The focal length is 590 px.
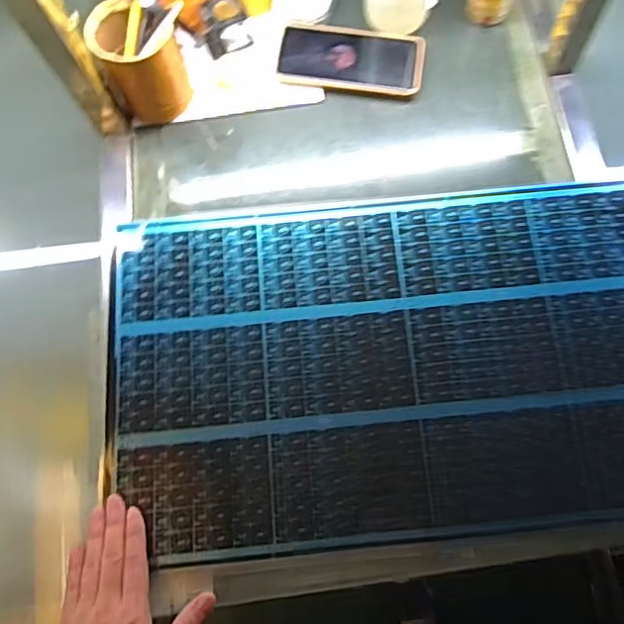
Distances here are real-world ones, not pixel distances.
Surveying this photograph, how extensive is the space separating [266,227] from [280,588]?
345 millimetres

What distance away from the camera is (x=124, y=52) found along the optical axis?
0.615m

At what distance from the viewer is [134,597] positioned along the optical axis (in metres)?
0.516

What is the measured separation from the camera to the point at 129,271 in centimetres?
61.5

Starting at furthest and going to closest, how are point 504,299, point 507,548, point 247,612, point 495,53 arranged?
point 247,612
point 495,53
point 504,299
point 507,548

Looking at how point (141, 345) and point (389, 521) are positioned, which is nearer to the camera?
point (389, 521)

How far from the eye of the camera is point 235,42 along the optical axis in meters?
0.703

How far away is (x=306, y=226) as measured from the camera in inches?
24.24

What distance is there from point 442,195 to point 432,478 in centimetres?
29.0

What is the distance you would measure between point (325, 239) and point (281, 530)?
283 mm

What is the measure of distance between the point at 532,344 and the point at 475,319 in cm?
5.9

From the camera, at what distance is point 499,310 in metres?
0.574

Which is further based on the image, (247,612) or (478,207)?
(247,612)

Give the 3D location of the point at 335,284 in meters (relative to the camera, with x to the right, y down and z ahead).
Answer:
(0.024, -0.028, 0.594)

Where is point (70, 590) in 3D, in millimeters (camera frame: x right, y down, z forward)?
(-203, 235, 526)

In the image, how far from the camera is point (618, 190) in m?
0.606

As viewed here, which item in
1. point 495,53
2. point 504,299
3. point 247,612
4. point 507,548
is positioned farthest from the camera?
point 247,612

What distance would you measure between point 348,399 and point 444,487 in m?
0.118

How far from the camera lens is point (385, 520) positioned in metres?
0.528

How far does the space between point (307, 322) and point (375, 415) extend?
0.370 ft

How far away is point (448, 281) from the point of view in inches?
23.08

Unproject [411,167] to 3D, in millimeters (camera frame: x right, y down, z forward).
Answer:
(109, -157, 626)
